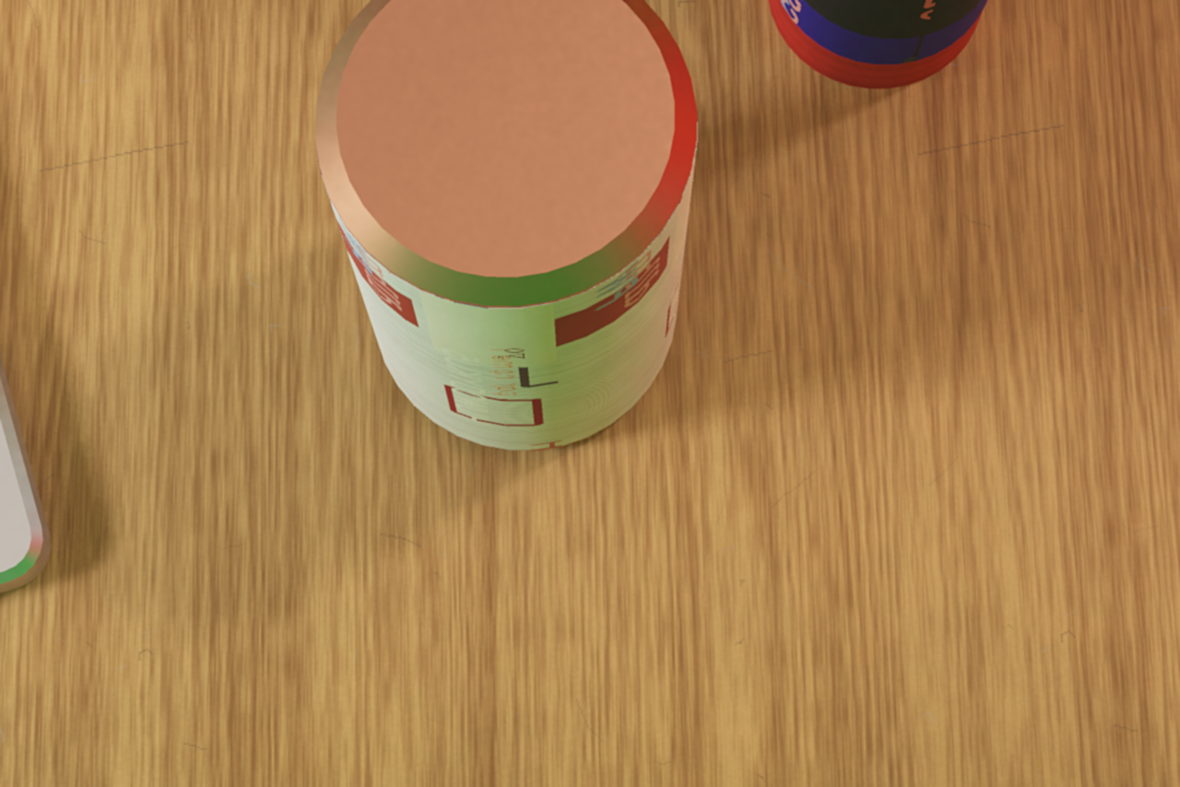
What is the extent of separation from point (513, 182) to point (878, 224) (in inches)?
5.80

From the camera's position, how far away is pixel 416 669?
0.52 metres

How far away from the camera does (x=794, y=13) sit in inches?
20.92

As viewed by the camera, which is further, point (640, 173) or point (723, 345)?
point (723, 345)

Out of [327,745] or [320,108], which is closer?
[320,108]

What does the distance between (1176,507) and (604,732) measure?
0.13 m

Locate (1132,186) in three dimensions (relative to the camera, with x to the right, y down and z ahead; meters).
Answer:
(0.121, -0.046, 0.542)

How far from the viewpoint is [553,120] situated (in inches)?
16.40

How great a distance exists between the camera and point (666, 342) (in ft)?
1.68

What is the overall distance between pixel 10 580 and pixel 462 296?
0.15 meters

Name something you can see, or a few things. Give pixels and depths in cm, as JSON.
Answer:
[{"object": "can", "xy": [513, 205], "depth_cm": 41.3}]

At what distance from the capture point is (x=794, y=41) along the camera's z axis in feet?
1.79

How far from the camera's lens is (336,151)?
1.364ft

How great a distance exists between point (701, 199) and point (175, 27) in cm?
12.5

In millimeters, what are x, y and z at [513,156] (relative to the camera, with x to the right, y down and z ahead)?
(-13, -40, 415)

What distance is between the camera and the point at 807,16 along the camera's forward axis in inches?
20.70

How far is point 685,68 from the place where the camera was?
1.386 feet

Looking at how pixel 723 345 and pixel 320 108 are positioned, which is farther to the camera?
pixel 723 345
